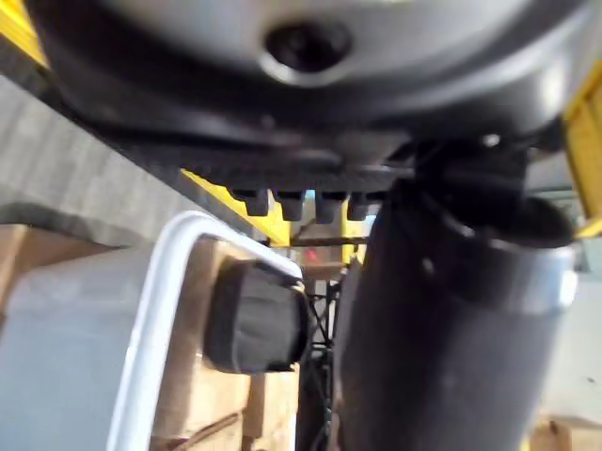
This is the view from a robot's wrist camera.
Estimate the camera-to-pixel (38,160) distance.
Depth: 64.8 cm.
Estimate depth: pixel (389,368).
Roughly 5.7 cm.
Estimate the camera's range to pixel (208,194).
Roughly 122.0 cm from the viewpoint.
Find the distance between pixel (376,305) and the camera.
Around 6.0 cm.
